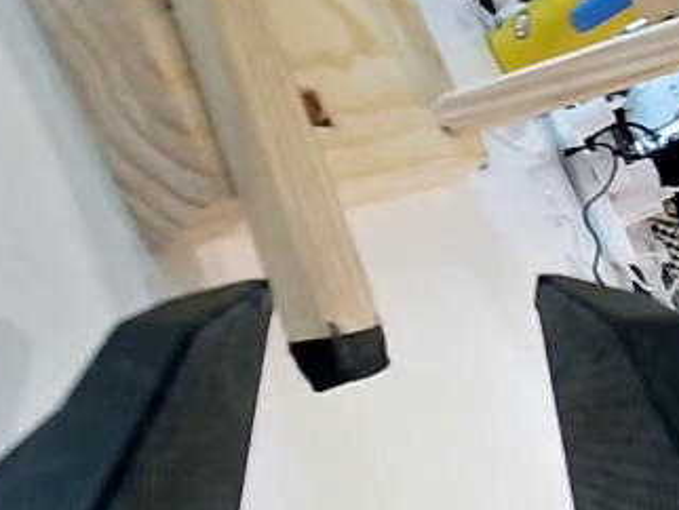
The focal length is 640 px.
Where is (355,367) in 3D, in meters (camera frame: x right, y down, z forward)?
(0.003, 0.023, 0.129)

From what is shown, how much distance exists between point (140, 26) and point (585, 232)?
2.129ft

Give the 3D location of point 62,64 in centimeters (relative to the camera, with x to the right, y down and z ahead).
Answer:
(-6.1, -4.2, 14.7)

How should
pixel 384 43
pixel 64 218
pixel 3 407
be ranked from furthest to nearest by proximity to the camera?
pixel 384 43
pixel 64 218
pixel 3 407

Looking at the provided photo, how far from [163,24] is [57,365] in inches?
3.00

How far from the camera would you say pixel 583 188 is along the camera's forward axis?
782 mm

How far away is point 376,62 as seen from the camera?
25.1 cm

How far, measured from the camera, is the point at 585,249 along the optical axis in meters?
0.65

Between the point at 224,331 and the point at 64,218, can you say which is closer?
the point at 224,331

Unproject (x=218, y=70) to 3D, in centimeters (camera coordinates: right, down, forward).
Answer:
(-2.6, -4.0, 14.2)

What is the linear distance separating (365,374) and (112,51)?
8.7 centimetres

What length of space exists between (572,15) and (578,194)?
9.03 inches

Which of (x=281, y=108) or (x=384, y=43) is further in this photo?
(x=384, y=43)

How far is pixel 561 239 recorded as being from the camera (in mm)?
566

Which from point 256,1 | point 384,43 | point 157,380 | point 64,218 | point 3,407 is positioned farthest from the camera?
point 384,43

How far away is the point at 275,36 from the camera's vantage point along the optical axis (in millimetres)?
159

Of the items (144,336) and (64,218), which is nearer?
(144,336)

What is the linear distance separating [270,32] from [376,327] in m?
0.08

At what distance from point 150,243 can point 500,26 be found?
64.0 centimetres

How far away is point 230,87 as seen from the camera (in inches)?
5.51

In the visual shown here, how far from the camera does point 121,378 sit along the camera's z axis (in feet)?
0.23

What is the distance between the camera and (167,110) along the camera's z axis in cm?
13.8

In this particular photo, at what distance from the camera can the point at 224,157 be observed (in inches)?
5.46
